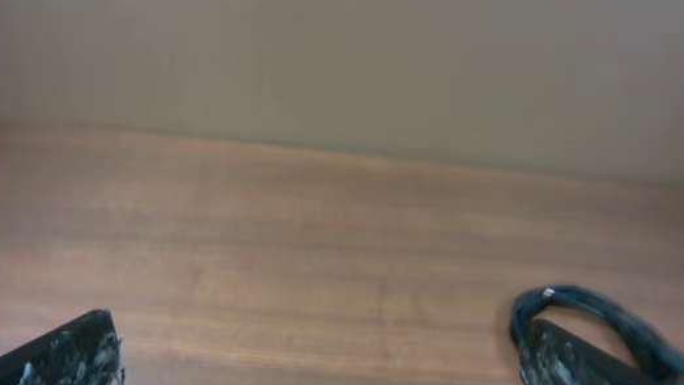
Camera distance of the point at <382, 11>?

557 millimetres

Report the depth value at the point at <616, 172>.

688 millimetres

Is the point at <92, 252> in excess of 940 millimetres from the lens? (Y/N)

N

